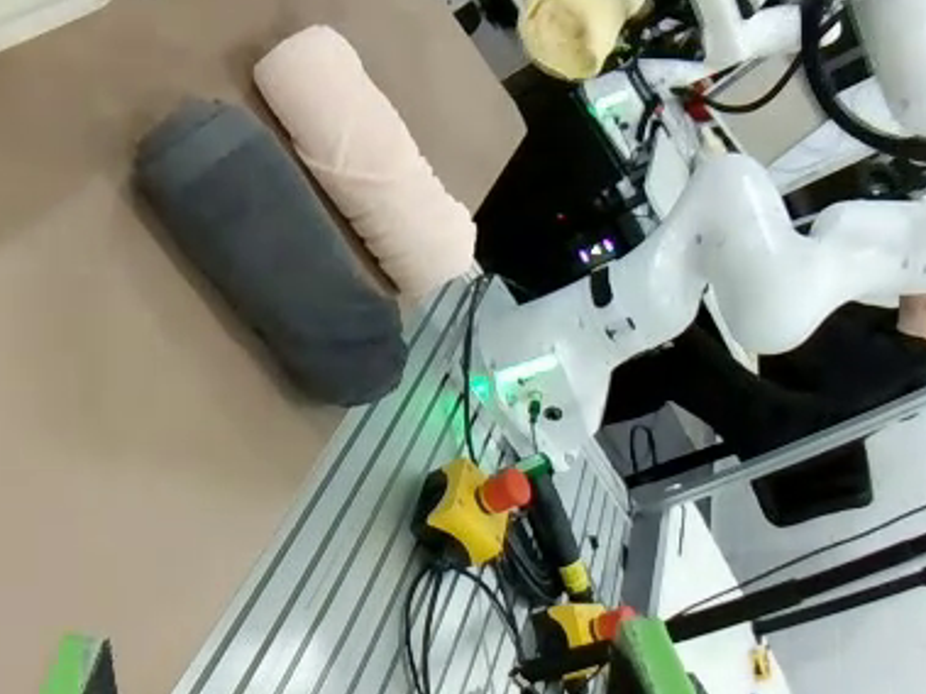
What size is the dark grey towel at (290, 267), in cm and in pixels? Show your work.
Actual span ≈ 20.6 cm
Endpoints: (166, 119), (392, 388)
Span in pixels = sqrt((392 - 166)^2 + (388 - 119)^2) = 351 px
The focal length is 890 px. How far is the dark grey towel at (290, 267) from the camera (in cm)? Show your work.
Distance = focal length * actual span / span in pixels = 890 * 20.6 / 351 = 52.2 cm
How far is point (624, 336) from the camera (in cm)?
96.9
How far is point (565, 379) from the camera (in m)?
1.013
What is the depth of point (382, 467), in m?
0.836
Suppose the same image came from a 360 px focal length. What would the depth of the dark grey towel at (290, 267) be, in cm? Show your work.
Distance = focal length * actual span / span in pixels = 360 * 20.6 / 351 = 21.1 cm
